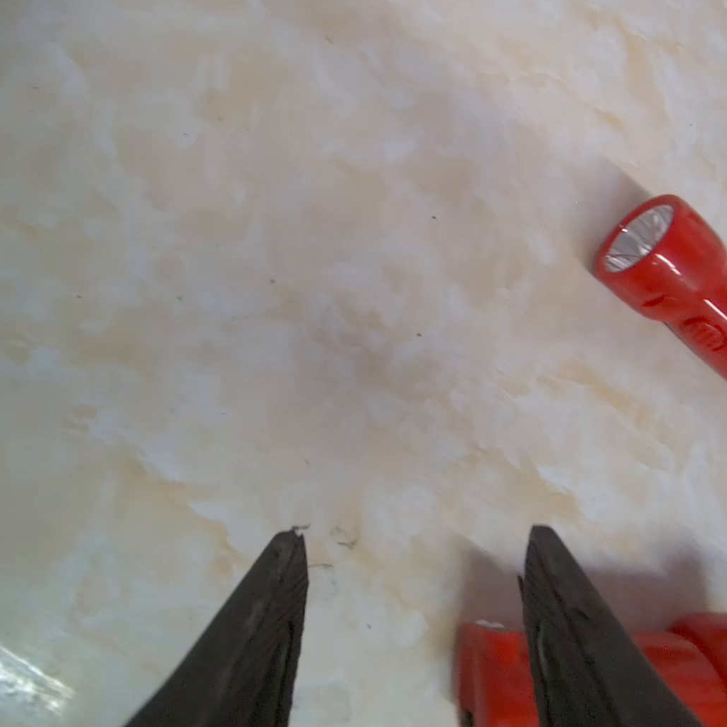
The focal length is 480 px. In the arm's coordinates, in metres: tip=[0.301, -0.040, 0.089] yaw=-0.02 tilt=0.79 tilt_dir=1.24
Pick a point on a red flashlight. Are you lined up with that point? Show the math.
Red flashlight: pixel (664, 268)
Going straight down, the gripper lands at: (339, 509)
Gap right in the picture ≈ 0.118 m
Gap up in the picture ≈ 0.082 m
Picture right, in the arm's axes = (cos(yaw), sin(yaw)) = (cos(-0.02), sin(-0.02)) = (1.000, -0.020)
Picture up, in the arm's axes = (-sin(yaw), cos(yaw)) = (0.020, 1.000)
Move = gap right × picture right + gap up × picture up = 0.118 × (1.000, -0.020) + 0.082 × (0.020, 1.000) = (0.120, 0.080) m
Goal = tip + move = (0.301, -0.040) + (0.120, 0.080) = (0.421, 0.040) m
Length of the move = √(0.120² + 0.080²) = 0.144 m
Lined up (within 0.02 m)? 0.144 ≥ 0.02, so no
